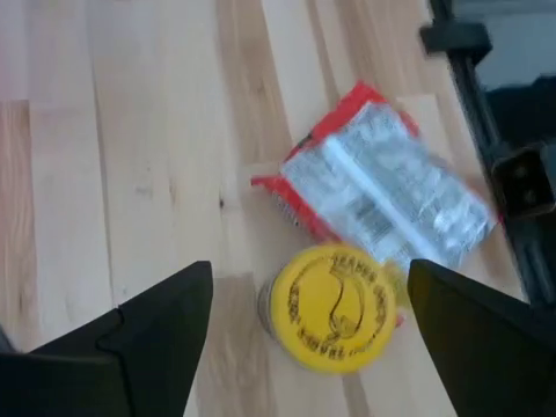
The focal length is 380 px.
### Would a rule saying the gripper must be to the left of the noodle pkt, in the camera's view, be satisfied?
Yes

### Would shoving the noodle pkt leftward bring it closer to the middle of the picture?
Yes

